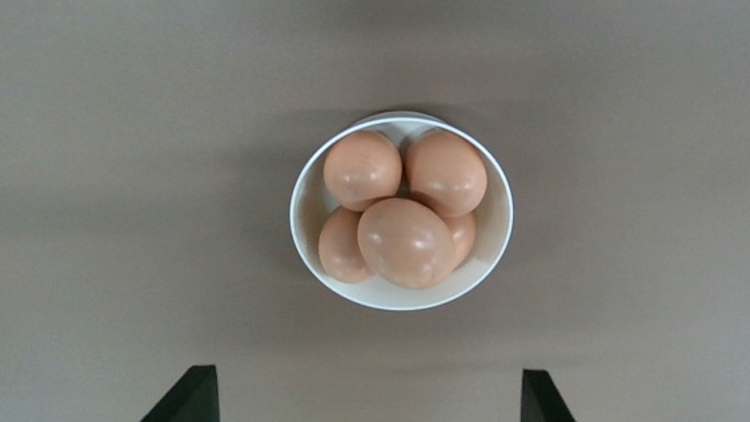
narrower than 0.03 m, the brown egg at pixel x=406, y=242? (Y/N)

N

How far away from the viewer does the brown egg at pixel x=406, y=242 sit? [m]

0.248 m

